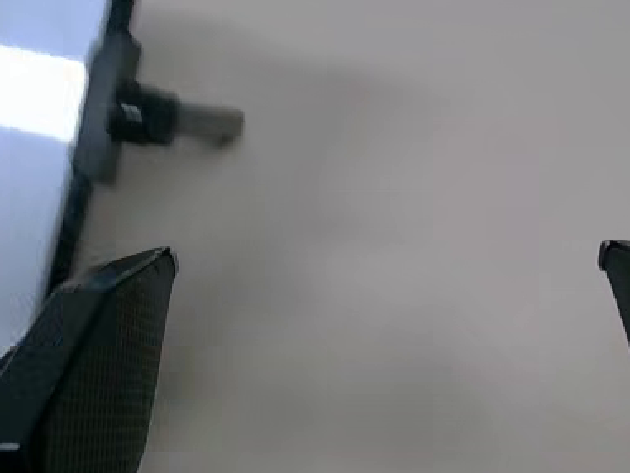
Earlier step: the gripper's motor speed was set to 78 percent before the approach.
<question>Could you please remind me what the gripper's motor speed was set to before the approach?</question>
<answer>The gripper's motor speed was set to 78 percent.</answer>
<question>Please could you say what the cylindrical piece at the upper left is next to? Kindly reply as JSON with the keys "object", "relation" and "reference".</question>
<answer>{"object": "black and grey cylindrical piece", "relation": "next to", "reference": "shiny panel with a dark edge"}</answer>
<question>the spot at pixel [53, 98] further than 10 inches from cam</question>
<answer>No</answer>
<question>How far is the spot at pixel [156, 121] from where the picture was taken?</question>
<answer>6.3 inches or so.</answer>
<question>Camera-to-spot at pixel [263, 128] range?</question>
<answer>Close to 10.2 inches.</answer>
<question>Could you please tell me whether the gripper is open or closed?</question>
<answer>The gripper is open.</answer>
<question>Need depth of the spot at pixel [263, 139] from the camera.</question>
<answer>It's about 10.1 inches away.</answer>
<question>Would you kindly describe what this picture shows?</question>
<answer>A blurry wrist-camera view shows two dark gripper fingers at the left and right edges, a plain light grey surface, and a shiny panel with a dark edge at the upper left that has a black and grey cylindrical piece sticking out from it.</answer>
